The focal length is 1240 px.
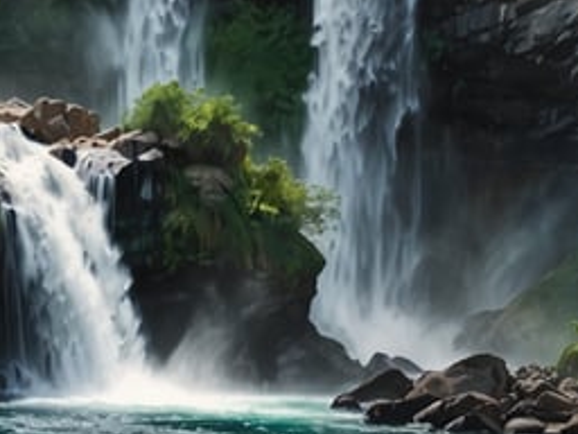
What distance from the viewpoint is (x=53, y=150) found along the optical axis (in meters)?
25.4

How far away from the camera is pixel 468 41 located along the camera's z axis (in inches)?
1298

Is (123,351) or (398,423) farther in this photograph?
(123,351)

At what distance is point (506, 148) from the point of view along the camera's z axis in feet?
115

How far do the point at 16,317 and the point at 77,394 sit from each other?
183 centimetres

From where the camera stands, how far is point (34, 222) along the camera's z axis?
923 inches

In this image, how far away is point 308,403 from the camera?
22.9 m

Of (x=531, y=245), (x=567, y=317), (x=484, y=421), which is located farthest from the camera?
(x=531, y=245)

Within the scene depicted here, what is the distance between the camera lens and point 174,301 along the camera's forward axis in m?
25.9

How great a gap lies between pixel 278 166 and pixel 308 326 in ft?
12.0

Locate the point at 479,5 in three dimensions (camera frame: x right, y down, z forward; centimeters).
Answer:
(501, -555, 3260)

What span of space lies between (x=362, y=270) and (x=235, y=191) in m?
8.00

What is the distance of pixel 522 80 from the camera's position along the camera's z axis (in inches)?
1295

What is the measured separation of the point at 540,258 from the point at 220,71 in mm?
10461

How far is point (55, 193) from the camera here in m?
24.3

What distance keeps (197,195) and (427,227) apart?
1076 cm

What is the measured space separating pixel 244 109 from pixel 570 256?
9574 millimetres

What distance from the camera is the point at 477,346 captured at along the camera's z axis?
31280 millimetres

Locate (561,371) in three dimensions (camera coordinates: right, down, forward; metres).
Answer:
(4.83, 2.75, 22.03)

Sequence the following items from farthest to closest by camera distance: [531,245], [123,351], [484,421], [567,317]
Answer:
[531,245]
[567,317]
[123,351]
[484,421]

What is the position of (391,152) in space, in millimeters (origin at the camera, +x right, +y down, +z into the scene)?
(2799, -1755, 33773)

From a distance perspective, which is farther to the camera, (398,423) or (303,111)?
(303,111)

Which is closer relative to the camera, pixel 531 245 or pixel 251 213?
pixel 251 213
